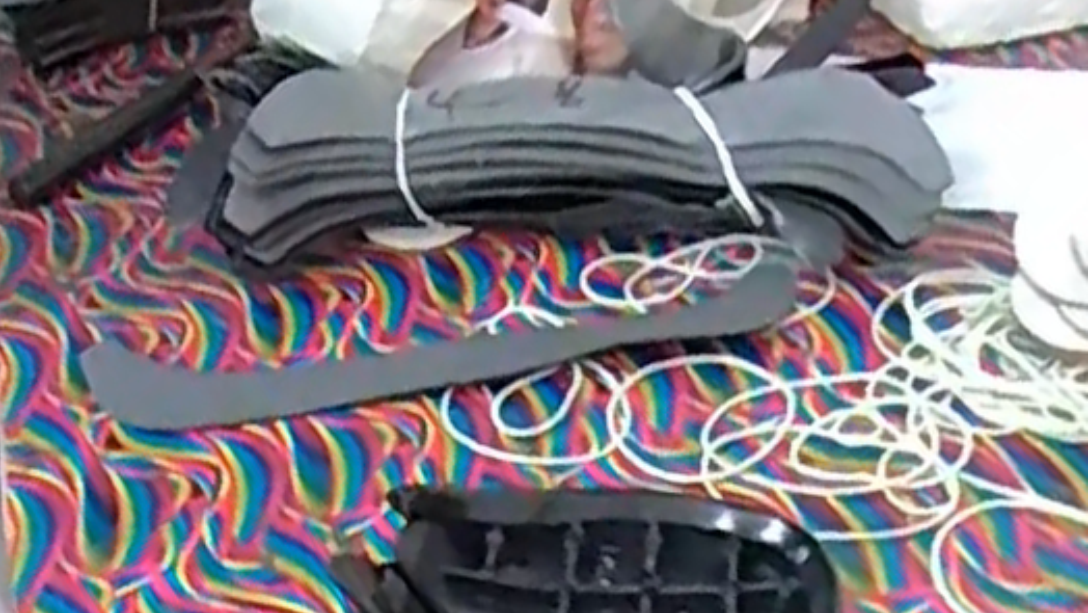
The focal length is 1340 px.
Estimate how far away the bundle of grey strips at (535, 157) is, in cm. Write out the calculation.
Edge pixels: (224, 176), (952, 167)
Actual size ≈ 31.8 cm
Apparent size = √((952 - 224)² + (176 - 167)²) = 728 px
Depth = focal length · actual size / apparent size = 1340 · 31.8 / 728 = 58.5 cm
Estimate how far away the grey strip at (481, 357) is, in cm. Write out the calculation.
Edge pixels: (91, 394), (790, 311)
Actual size ≈ 28.7 cm
Apparent size = √((790 - 91)² + (394 - 311)²) = 704 px
Depth = focal length · actual size / apparent size = 1340 · 28.7 / 704 = 54.6 cm
